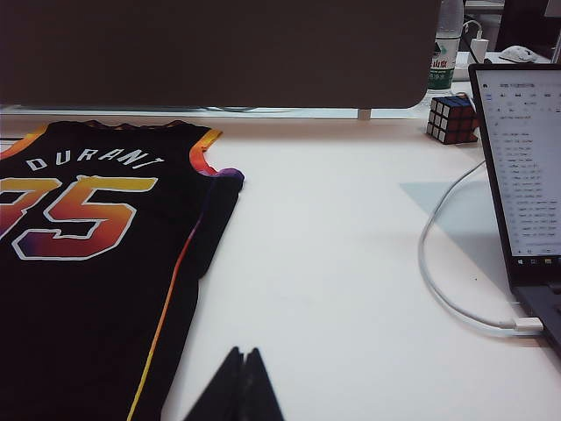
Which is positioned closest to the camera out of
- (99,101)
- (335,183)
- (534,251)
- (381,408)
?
(381,408)

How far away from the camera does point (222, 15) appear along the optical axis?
0.617 metres

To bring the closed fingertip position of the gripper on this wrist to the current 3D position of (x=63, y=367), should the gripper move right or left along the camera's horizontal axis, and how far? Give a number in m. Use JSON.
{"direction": "left", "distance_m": 0.135}

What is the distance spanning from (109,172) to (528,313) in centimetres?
49.0

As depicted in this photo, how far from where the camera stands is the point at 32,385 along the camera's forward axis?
25.0cm

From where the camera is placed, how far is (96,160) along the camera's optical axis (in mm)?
558

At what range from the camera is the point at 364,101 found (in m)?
0.681

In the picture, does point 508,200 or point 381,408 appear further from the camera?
point 508,200

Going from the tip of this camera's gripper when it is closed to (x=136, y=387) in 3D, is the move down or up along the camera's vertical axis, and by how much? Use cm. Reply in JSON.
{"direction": "down", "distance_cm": 7.4}

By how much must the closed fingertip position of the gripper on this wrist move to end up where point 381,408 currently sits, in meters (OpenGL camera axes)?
(0.067, -0.083, -0.146)

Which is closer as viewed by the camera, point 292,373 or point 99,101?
point 292,373

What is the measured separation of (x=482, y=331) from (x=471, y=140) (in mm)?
388

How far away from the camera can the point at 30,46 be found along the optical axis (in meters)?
0.665

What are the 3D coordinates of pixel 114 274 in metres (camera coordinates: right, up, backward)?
(-0.145, -0.055, -0.340)

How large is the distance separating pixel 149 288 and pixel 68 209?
19.0 cm

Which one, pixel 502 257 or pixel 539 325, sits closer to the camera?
pixel 539 325

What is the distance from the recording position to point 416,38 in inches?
24.38

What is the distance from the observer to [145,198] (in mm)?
462

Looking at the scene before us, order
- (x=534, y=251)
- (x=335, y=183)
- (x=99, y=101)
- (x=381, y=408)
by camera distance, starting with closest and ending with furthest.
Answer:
1. (x=381, y=408)
2. (x=534, y=251)
3. (x=335, y=183)
4. (x=99, y=101)

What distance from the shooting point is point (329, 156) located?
571 mm

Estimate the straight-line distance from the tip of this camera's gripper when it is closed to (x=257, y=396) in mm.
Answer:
15

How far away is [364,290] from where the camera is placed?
33.0 cm

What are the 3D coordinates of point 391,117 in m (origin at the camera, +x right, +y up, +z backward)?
(0.192, 0.167, -0.723)

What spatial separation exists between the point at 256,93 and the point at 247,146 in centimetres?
13.2

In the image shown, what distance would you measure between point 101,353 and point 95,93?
570 mm

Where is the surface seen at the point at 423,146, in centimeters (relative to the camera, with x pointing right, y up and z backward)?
(20.8, 9.4, -60.2)

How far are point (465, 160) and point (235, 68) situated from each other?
0.387 m
